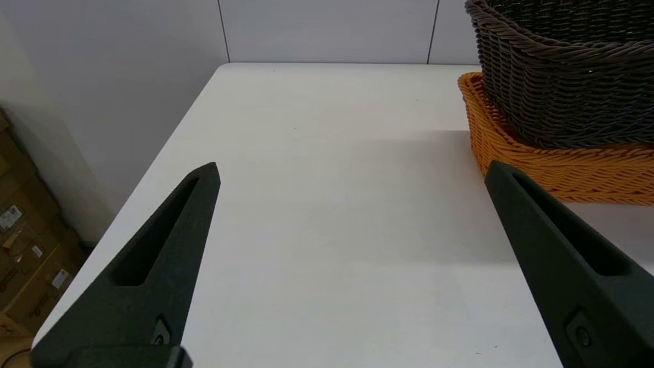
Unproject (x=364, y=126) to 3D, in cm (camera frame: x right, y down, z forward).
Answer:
(5.7, -8.6, 53.7)

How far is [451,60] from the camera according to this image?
0.72 metres

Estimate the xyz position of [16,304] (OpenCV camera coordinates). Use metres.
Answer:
(-0.904, 0.353, 1.035)

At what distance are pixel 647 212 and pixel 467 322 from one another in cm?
27.5

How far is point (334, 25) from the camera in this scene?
677 mm

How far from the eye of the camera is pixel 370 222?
1.267 feet

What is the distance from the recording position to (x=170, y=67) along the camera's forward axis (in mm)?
744

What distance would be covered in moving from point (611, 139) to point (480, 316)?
0.735 ft

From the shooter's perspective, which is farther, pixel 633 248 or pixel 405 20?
pixel 405 20

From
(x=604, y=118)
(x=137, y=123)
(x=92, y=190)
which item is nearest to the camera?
(x=604, y=118)

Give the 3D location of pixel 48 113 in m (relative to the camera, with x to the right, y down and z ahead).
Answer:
(-0.709, -0.179, 0.908)

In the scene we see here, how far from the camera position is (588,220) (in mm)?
382

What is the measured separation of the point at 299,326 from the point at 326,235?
10.4cm

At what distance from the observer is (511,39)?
318 mm

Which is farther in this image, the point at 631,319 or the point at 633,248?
the point at 633,248

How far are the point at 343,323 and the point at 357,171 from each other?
207 millimetres

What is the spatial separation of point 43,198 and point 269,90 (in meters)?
0.94

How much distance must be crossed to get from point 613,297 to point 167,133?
0.91 metres

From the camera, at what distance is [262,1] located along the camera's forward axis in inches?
25.70

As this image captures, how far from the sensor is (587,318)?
0.07 meters

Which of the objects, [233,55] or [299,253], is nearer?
[299,253]

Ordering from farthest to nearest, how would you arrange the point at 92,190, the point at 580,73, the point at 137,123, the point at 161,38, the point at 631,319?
the point at 92,190 > the point at 137,123 > the point at 161,38 > the point at 580,73 > the point at 631,319

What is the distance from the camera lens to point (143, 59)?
73.5 cm
